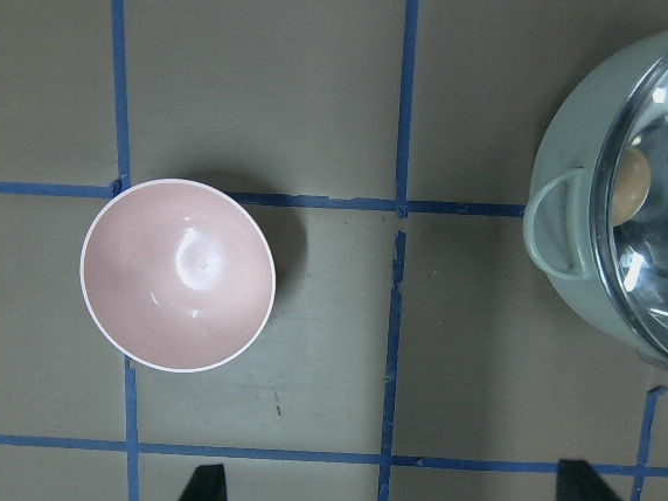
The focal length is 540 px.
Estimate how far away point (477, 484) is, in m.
0.513
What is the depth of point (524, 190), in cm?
46.1
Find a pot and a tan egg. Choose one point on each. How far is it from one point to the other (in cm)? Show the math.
Pot: pixel (658, 244), depth ≈ 42.8 cm
Tan egg: pixel (634, 174), depth ≈ 38.6 cm
Offset across the image ≈ 6.2 cm
Depth offset = 42.8 - 38.6 = 4.2 cm
Straight-line distance = sqrt(offset across the image^2 + depth offset^2) = sqrt(6.2^2 + 4.2^2) = 7.5 cm
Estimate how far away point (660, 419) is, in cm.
49.7
